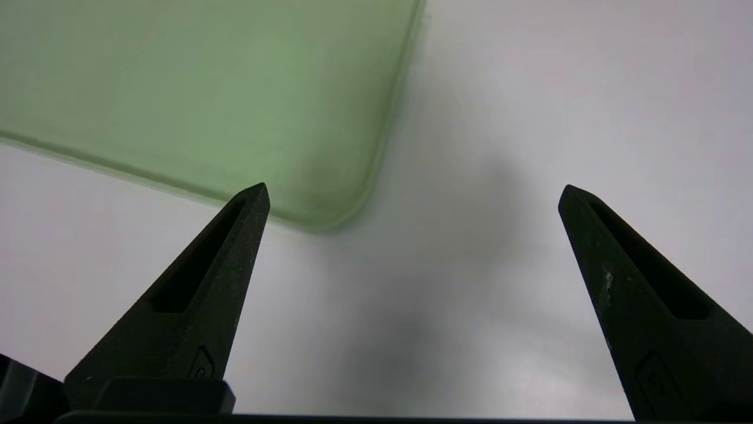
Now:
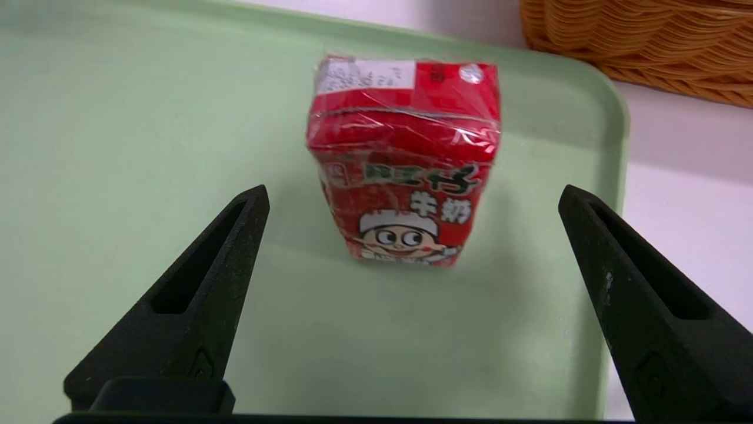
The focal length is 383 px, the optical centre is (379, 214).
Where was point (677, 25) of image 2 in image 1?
out of view
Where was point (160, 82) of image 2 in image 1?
out of view
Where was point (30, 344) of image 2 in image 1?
[81, 65]
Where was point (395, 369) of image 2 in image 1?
[296, 51]
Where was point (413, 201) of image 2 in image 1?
out of view
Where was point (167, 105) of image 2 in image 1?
out of view
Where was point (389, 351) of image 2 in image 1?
[293, 41]
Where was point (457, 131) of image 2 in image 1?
out of view
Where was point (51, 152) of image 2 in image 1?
out of view
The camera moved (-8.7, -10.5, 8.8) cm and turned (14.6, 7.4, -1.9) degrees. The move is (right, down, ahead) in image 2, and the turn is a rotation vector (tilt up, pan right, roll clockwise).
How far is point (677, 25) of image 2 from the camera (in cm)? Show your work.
In image 1: out of view, so can't triangulate
Depth ≈ 14.4 cm
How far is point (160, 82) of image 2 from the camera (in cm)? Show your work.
In image 1: out of view, so can't triangulate
Depth ≈ 21.9 cm
